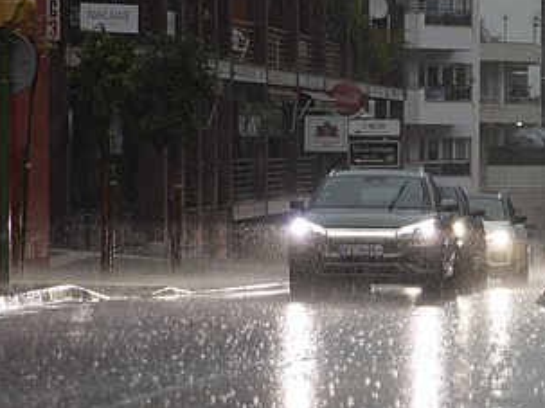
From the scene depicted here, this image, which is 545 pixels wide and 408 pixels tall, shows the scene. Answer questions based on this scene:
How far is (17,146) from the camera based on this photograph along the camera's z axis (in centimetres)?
4376

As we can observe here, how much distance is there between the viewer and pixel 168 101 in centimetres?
4350

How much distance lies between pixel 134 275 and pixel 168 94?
13.0 ft

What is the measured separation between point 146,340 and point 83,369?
132 inches

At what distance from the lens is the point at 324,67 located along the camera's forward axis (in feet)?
240

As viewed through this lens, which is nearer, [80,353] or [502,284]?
[80,353]

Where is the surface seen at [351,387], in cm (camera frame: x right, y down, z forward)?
(51, 118, 1733)

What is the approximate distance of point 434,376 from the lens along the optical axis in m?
18.5

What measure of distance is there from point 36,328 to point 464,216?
13.4m

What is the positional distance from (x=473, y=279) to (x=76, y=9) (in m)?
15.0

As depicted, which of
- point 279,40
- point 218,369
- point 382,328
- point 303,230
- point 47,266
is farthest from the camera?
point 279,40

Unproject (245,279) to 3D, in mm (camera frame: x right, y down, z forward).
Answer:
(-417, 1169, 41616)

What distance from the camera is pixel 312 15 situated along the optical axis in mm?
72061

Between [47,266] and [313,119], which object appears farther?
[313,119]

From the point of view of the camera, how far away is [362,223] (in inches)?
1241

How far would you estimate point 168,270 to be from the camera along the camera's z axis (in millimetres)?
43600

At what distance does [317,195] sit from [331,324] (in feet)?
28.8

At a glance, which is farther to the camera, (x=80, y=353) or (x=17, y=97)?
(x=17, y=97)

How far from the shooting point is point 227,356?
20144 millimetres

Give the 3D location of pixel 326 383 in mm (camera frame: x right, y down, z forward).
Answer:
(354, 1182, 17650)

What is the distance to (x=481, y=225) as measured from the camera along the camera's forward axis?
38.0 m

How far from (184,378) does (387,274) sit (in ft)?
44.3

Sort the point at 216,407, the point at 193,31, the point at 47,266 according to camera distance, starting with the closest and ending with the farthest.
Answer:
the point at 216,407 → the point at 47,266 → the point at 193,31
